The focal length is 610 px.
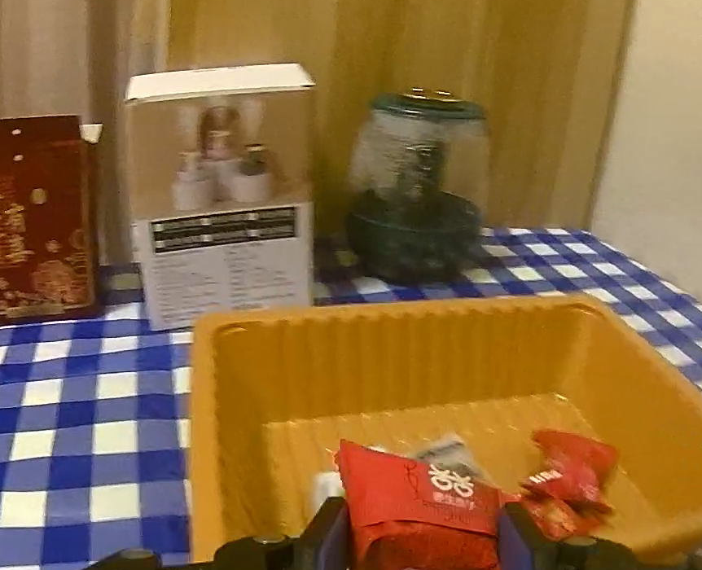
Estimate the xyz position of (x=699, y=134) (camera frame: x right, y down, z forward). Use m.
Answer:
(0.357, -0.170, 0.551)

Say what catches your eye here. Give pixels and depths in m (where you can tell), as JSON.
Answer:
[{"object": "white product box", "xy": [222, 194], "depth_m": 0.429}, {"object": "red printed box", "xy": [28, 217], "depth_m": 0.417}, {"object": "red snack packet", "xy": [434, 527], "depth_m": 0.135}, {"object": "orange tray", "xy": [231, 421]}]

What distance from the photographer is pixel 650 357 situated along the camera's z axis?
1.084 ft

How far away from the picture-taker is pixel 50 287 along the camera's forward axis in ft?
1.456

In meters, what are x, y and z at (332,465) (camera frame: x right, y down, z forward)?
(-0.011, 0.100, 0.331)

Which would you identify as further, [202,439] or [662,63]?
[662,63]

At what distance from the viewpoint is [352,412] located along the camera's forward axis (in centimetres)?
37.2

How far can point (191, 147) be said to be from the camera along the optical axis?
1.338ft

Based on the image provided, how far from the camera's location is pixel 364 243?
537 mm

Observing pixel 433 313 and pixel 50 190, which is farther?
pixel 50 190

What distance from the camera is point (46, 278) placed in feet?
1.445

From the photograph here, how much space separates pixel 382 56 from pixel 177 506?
17.44 inches

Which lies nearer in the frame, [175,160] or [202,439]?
[202,439]

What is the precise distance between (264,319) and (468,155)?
24.9 cm

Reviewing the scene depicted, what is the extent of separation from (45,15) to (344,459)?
133.7 cm

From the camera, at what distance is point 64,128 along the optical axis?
0.398 m

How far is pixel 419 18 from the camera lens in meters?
0.554

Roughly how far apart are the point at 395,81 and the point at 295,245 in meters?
0.221
